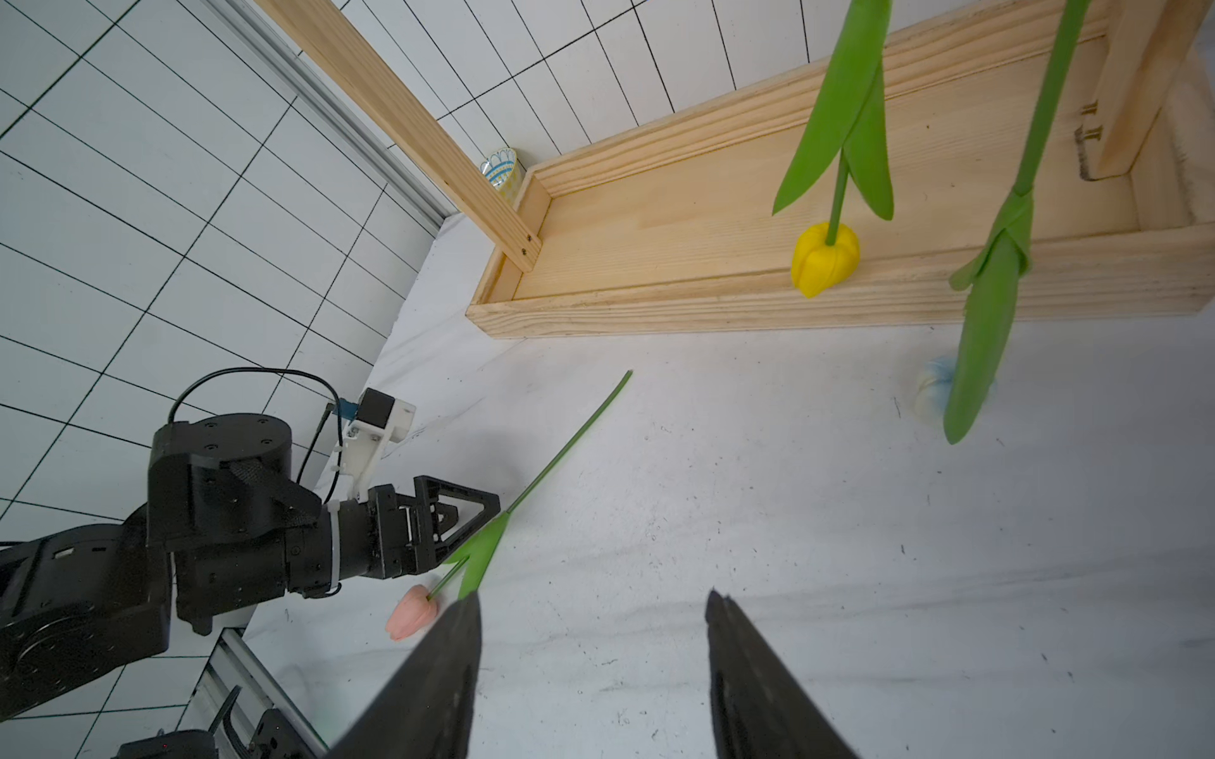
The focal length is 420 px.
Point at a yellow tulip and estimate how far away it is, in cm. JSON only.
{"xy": [824, 264], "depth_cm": 28.4}
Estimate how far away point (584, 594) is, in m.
0.35
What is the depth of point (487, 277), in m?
0.55
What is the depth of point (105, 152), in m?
0.53
